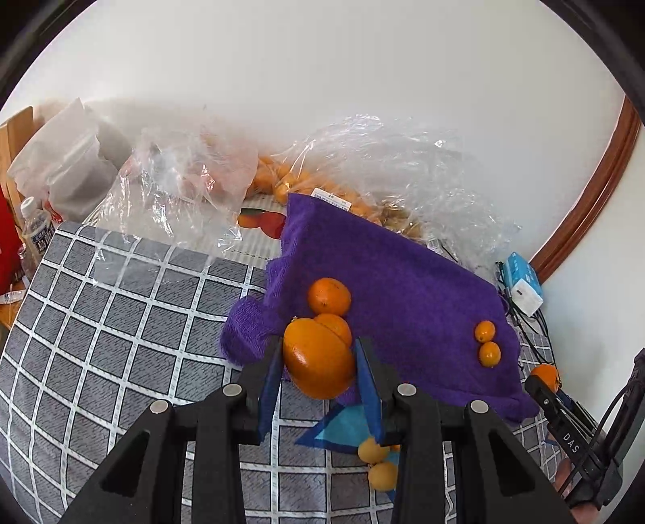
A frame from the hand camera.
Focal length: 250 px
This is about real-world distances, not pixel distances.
Straight-line distance, the spot at pixel (152,151) to the spot at pixel (437,155): 422 mm.
Looking through the camera, the spot at pixel (422,274) is about 332 mm away.
From the lens, the spot at pixel (437,155) is about 347 mm away.
The camera is separated from the spot at pixel (317,165) by 331 mm.
The offset in depth of the spot at pixel (341,115) relative to the spot at pixel (342,314) is 104 mm.
The spot at pixel (206,133) has a depth from the camera of 262 mm.
The spot at pixel (152,151) has a depth from the camera of 216 mm.
